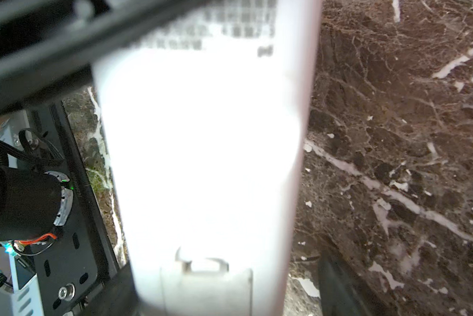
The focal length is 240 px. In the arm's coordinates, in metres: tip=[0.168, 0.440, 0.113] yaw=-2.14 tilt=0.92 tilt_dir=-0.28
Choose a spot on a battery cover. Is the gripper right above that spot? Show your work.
Battery cover: pixel (203, 292)
Spot straight below the gripper: (232, 266)
Gap right in the picture ~ 0.002 m
Gap up in the picture ~ -0.003 m
Picture right, in the arm's axes = (cos(yaw), sin(yaw)) = (cos(-2.14), sin(-2.14)) = (-0.539, -0.842)
Picture up, in the arm's axes = (-sin(yaw), cos(yaw)) = (0.842, -0.539)
Move = gap right * picture right + gap up * picture up = 0.002 * (-0.539, -0.842) + (-0.003) * (0.842, -0.539) = (-0.004, 0.000) m
Target = tip + move = (0.168, 0.440) + (-0.004, 0.000) = (0.164, 0.440) m
Distance to move = sqrt((-0.004)**2 + 0.000**2) = 0.004 m
Lined up (within 0.02 m)? 0.004 < 0.02, so yes
